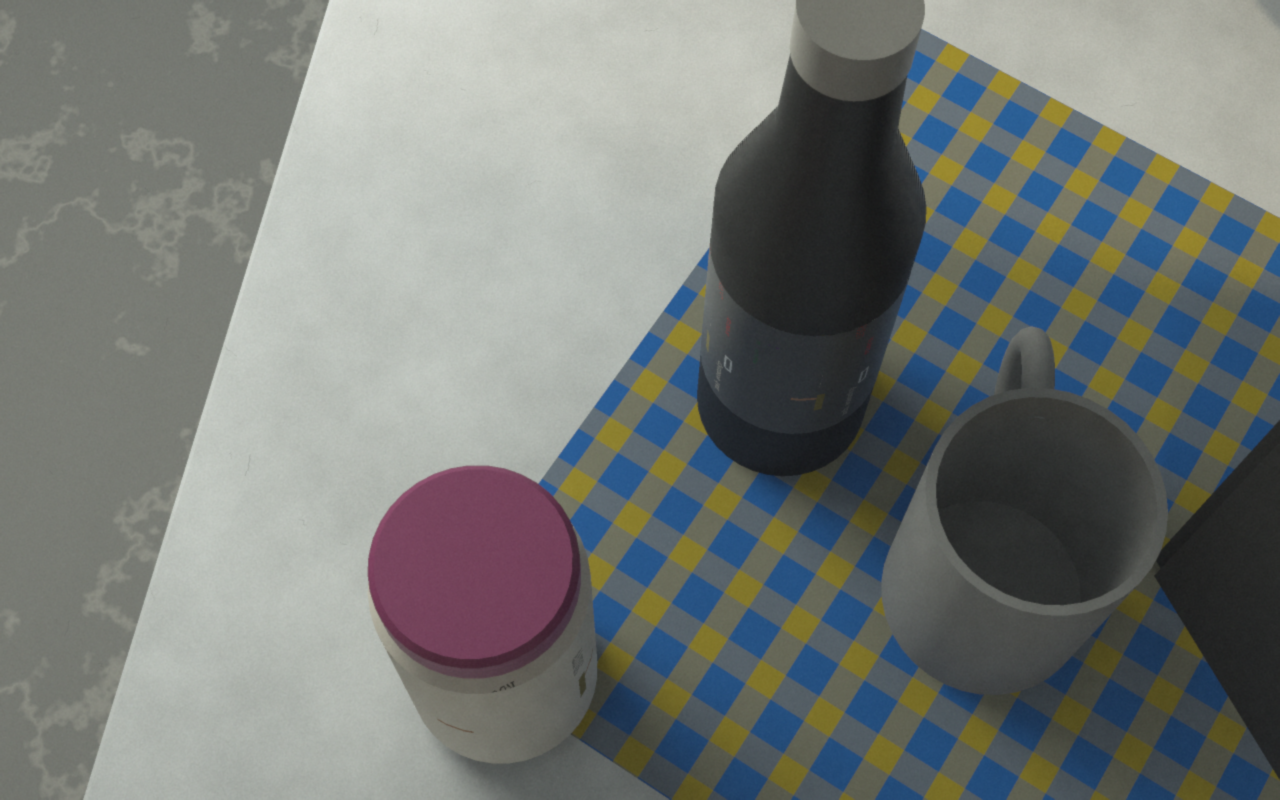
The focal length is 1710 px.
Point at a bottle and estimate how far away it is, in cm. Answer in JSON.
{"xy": [813, 243], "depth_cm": 45.6}
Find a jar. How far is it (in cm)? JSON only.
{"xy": [486, 611], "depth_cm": 45.2}
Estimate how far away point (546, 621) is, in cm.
45.1
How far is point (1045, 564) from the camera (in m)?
0.581
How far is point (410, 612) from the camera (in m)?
0.452
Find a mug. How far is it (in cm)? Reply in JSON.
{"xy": [1023, 530], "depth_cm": 58.6}
